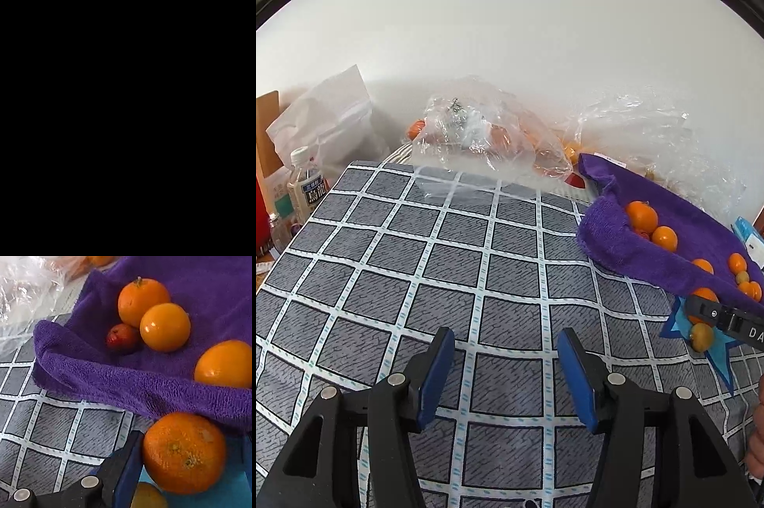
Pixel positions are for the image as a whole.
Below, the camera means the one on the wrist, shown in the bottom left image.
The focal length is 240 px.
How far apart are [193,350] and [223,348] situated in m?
0.042

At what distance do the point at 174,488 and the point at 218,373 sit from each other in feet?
0.192

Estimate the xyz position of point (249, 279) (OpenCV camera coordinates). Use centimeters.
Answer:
(10.6, -9.4, 17.7)

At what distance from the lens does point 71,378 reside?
156mm

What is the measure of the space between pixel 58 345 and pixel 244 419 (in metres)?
0.131

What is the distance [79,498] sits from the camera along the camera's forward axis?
0.243 ft

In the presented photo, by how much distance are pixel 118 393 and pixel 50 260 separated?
24.7cm

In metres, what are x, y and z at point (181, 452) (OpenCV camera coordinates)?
(0.022, 0.030, 0.095)

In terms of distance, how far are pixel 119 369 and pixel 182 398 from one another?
38 mm

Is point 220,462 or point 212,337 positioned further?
point 212,337

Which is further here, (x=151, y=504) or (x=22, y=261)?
(x=22, y=261)

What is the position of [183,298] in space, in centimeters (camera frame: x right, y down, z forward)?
(4.7, -7.3, 19.3)

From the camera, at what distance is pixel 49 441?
16.9 cm

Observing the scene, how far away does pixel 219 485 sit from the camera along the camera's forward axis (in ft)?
0.345

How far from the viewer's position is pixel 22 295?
0.973ft

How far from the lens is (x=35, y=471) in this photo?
0.515 feet

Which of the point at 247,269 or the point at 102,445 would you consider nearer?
the point at 102,445

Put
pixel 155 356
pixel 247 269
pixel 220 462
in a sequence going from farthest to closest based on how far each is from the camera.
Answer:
pixel 247 269 > pixel 155 356 > pixel 220 462

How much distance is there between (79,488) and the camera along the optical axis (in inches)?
3.13

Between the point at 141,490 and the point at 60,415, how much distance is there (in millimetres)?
97

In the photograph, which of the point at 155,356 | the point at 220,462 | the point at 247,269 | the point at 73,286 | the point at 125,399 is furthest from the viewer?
the point at 73,286

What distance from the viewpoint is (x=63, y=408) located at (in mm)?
182

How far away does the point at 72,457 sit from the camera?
0.499 feet
